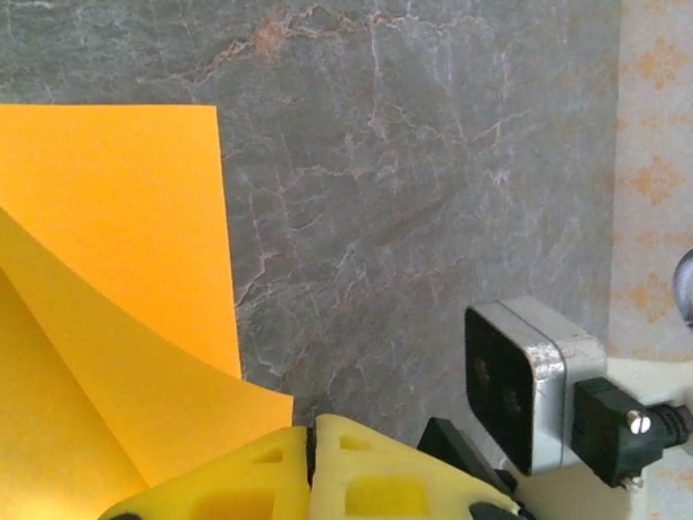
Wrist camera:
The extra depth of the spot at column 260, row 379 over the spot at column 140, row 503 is 4.2 inches.
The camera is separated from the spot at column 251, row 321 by 6.5 inches.
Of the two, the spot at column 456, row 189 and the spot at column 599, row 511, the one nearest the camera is the spot at column 599, row 511.
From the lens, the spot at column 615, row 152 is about 24.0 inches away.
